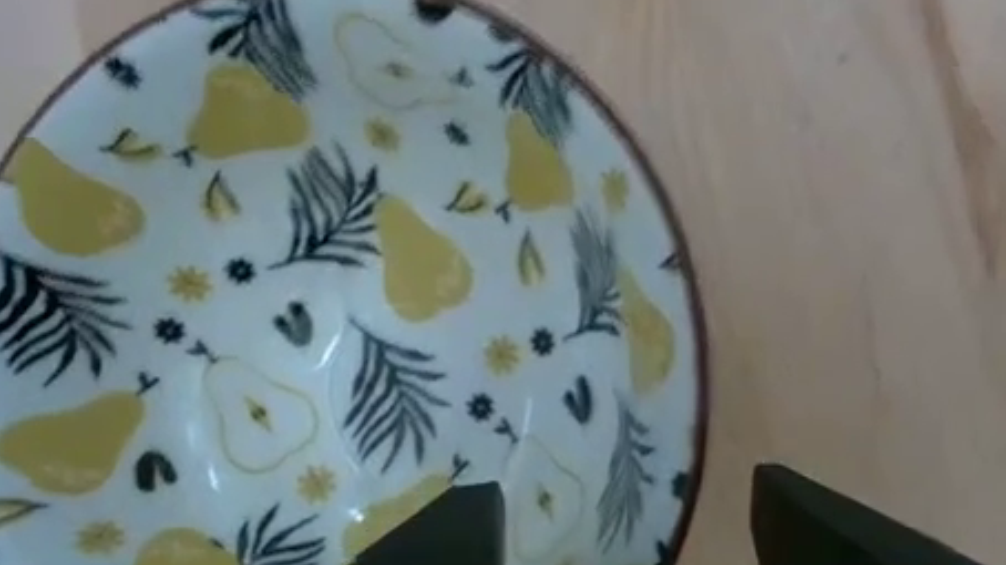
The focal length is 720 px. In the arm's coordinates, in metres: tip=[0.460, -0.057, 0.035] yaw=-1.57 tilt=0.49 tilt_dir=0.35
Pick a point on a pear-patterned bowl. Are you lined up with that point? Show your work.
Pear-patterned bowl: at (317, 326)
Spot straight below the gripper: (621, 491)
Error right in the picture ≈ -0.064 m
Error up in the picture ≈ 0.031 m
Picture right, in the arm's axes = (cos(yaw), sin(yaw)) = (cos(-1.57), sin(-1.57)) = (0.001, -1.000)
Picture up, in the arm's axes = (-sin(yaw), cos(yaw)) = (1.000, 0.001)
Move = error right × picture right + error up × picture up = -0.064 × (0.001, -1.000) + 0.031 × (1.000, 0.001) = (0.031, 0.064) m
New position = tip + move = (0.460, -0.057) + (0.031, 0.064) = (0.491, 0.007) m
Distance to move = √(0.031² + 0.064²) = 0.071 m
Lined up (within 0.02 m)? 0.071 ≥ 0.02, so no
